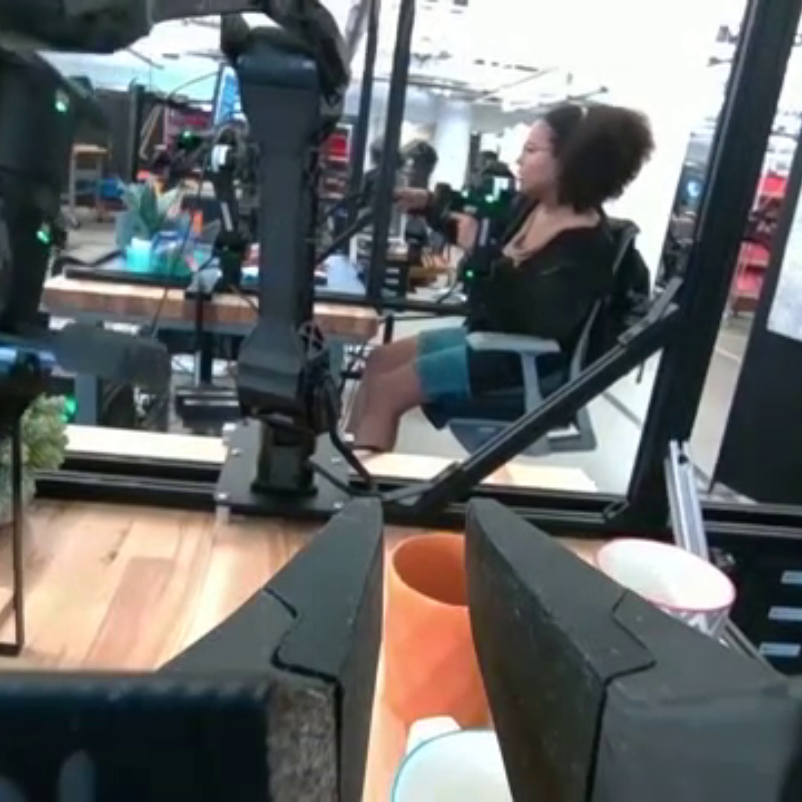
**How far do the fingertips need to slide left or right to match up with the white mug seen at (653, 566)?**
Right by 17.6 cm

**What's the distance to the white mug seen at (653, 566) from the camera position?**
~47.0 cm

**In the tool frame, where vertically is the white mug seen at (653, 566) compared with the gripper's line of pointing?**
Down by 20.3 cm

